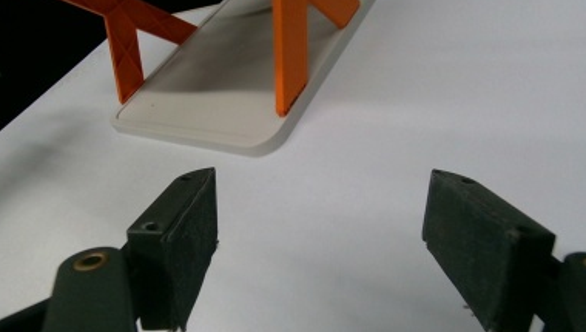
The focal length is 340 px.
1. Let me know how far beyond the spot at (488,161) the spot at (161,156) sits along the viewing direction. No need to be exact.
127 mm
2. how far away is the spot at (224,195) from the camera in this shot
No need to be exact.
235 mm
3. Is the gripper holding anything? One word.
No
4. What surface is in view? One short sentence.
It is a plain, smooth white surface.
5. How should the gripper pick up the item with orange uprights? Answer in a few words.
Grip one upright gently, lift level.
6. Depth of the base plate near (216,96) from the viewer? No need to be exact.
308 mm
